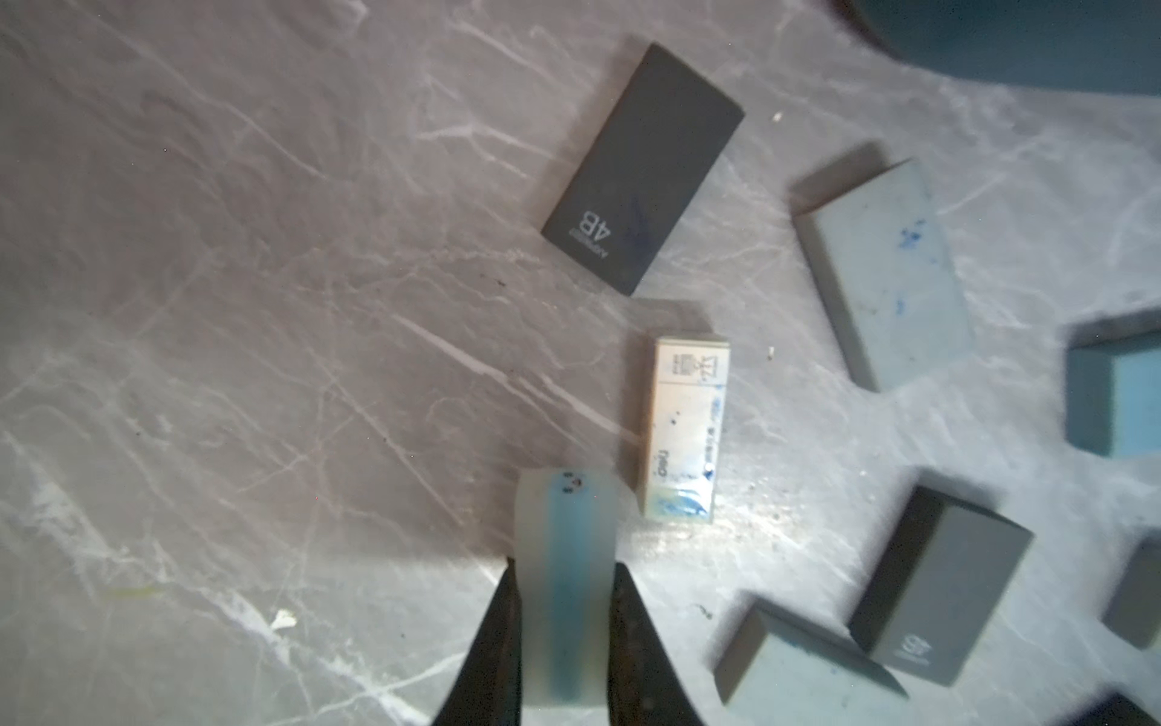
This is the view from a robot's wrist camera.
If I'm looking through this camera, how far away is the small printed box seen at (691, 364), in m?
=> 0.093
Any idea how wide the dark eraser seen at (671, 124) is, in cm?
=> 2.4
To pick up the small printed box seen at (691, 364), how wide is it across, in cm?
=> 1.8
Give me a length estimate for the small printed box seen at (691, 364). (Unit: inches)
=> 1.6
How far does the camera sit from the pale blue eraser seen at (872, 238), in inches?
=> 3.5
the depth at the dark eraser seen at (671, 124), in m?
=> 0.087
